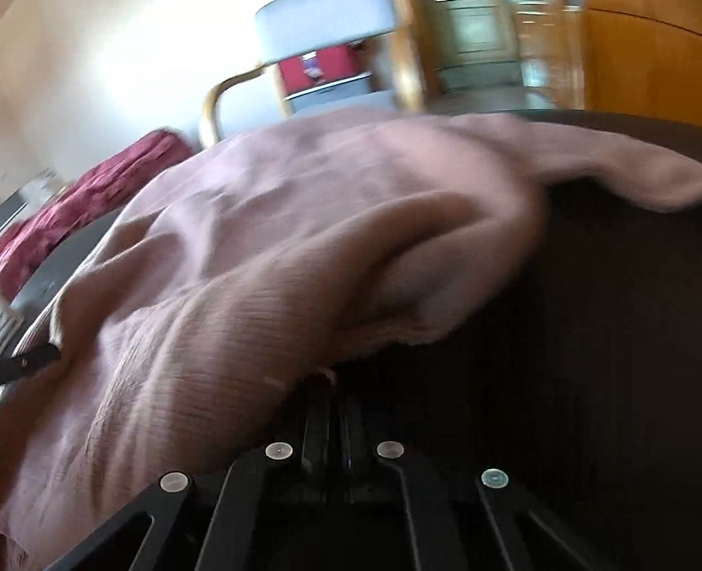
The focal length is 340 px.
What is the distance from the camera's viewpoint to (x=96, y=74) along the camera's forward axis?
73.82 inches

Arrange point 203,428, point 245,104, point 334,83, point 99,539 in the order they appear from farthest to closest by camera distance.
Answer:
point 245,104 > point 334,83 > point 203,428 > point 99,539

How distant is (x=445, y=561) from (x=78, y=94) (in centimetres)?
361.4

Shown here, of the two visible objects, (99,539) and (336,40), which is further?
(336,40)

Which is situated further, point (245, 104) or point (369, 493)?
point (245, 104)

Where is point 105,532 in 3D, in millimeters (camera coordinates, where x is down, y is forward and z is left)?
(49, 40, 47)

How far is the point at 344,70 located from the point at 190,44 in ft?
4.170

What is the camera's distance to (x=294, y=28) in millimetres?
832

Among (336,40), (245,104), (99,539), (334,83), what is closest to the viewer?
(99,539)

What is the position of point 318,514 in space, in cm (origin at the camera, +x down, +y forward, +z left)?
(4.9, 6.1, 0.6)

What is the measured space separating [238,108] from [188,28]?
825 millimetres

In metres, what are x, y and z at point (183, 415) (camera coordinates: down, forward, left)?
(0.038, 0.085, 0.048)

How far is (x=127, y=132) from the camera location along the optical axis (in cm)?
232.4

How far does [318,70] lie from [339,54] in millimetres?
165

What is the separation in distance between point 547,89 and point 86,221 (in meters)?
2.764

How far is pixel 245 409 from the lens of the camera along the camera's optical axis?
0.089 meters

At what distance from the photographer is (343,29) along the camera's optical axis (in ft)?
2.673

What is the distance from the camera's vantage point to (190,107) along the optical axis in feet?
7.405

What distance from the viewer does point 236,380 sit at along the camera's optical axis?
91 mm

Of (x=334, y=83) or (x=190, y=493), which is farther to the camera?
(x=334, y=83)

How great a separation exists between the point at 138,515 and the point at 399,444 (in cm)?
6.2

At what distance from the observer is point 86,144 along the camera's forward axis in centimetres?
232.5

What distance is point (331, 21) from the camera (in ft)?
2.634
